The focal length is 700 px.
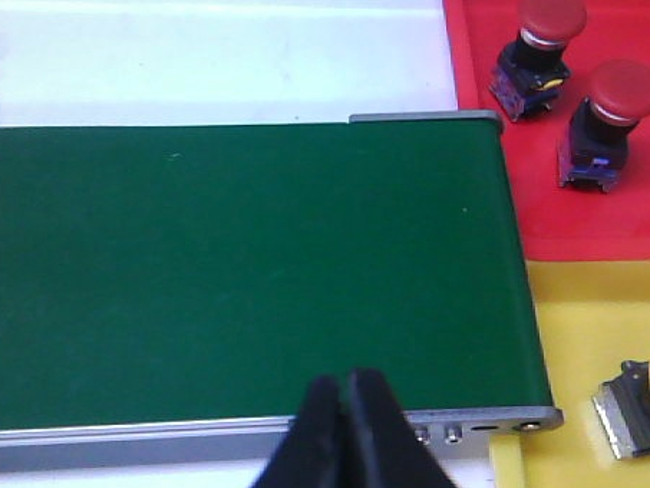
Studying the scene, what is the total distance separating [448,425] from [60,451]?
16.5 centimetres

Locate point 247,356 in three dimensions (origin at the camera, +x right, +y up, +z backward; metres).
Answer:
(-0.033, -0.048, -0.301)

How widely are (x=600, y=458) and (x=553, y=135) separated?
0.20 metres

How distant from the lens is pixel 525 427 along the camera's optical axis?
11.65 inches

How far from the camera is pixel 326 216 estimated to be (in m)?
0.33

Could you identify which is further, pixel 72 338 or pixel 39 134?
pixel 39 134

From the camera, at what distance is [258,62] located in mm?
470

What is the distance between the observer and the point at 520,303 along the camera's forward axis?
313 mm

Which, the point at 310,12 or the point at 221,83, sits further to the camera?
the point at 310,12

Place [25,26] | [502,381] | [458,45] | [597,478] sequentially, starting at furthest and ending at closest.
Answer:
[25,26], [458,45], [597,478], [502,381]

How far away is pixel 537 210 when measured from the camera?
414 mm

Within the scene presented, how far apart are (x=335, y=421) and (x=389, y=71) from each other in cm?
40.1

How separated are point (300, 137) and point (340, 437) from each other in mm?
275

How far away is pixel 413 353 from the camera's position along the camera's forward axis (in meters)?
0.30

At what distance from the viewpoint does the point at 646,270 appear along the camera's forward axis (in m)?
0.37

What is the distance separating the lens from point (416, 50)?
0.48 m

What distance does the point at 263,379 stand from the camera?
0.971ft

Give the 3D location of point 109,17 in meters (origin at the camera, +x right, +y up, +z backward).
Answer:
(-0.146, 0.154, -0.487)

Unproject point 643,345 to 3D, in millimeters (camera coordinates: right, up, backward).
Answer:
(169, -54, -374)

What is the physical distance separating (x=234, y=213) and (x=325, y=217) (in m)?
0.04

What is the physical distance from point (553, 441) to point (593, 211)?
0.14 metres

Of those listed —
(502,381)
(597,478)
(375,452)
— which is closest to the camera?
(375,452)

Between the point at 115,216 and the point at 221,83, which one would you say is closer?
the point at 115,216
